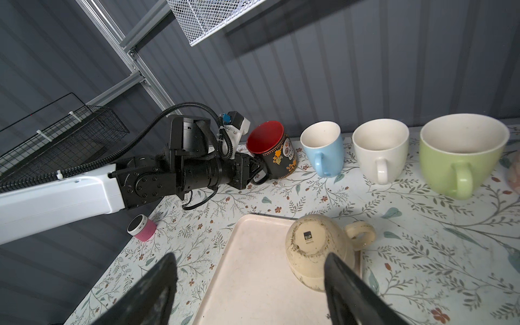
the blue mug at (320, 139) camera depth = 42.3cm
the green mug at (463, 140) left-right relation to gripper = Right
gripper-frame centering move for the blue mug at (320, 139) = Right by 15.5cm, then down by 6.2cm
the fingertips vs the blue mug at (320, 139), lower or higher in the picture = Lower
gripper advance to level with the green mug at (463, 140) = 20.8cm
